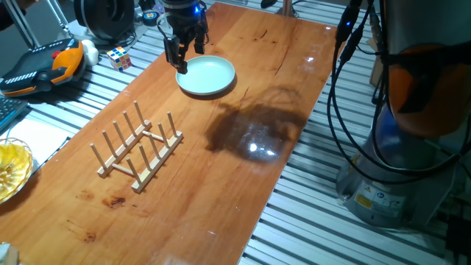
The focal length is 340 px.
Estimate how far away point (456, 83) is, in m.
0.450
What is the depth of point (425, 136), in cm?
49.4
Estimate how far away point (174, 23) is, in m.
0.717
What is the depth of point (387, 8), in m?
0.479
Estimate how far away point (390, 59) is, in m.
0.495
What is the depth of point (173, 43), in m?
0.717
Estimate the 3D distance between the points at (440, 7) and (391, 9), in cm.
6.2
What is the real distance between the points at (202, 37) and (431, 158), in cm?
55.3
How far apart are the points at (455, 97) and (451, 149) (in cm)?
8.6
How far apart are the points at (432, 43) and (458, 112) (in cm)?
10.2
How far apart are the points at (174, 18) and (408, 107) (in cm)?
48.1
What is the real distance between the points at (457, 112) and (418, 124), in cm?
4.9
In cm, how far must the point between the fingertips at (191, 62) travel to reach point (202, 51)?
4.3
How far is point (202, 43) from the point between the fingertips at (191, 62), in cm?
5.2
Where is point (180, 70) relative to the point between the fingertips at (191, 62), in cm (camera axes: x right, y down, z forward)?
-2.0, 2.8, -4.6
